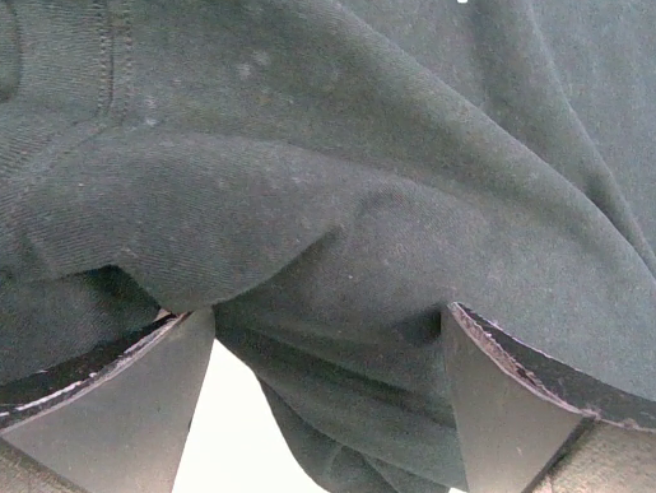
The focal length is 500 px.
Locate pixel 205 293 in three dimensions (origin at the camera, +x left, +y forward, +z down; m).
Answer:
(0.028, 0.116, 0.011)

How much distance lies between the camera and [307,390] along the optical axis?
0.149m

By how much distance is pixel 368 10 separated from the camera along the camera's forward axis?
0.515 feet

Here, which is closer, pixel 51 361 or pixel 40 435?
pixel 40 435

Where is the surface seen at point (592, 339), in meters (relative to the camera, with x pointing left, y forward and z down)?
(-0.100, 0.184, 0.035)

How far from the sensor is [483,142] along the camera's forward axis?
0.154 metres

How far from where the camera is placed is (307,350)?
0.144 m

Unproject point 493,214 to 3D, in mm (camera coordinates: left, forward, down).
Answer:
(-54, 163, -10)

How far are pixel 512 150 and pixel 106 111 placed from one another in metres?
0.120

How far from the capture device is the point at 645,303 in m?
0.201

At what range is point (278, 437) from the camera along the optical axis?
0.167 metres

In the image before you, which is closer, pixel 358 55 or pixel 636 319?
pixel 358 55

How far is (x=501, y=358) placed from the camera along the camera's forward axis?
0.097 m

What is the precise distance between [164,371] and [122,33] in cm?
7.8

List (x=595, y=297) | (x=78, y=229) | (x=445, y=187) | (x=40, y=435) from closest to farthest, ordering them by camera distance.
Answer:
(x=40, y=435)
(x=78, y=229)
(x=445, y=187)
(x=595, y=297)

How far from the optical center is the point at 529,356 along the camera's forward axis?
0.323ft

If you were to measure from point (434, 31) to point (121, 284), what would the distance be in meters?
0.129

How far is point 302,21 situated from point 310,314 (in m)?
0.075

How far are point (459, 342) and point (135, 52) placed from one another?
0.341 feet

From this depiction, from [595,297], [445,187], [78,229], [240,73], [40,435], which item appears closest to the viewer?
[40,435]

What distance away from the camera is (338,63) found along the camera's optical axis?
0.134m

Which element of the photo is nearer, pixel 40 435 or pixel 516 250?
pixel 40 435

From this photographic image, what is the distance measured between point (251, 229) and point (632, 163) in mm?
192
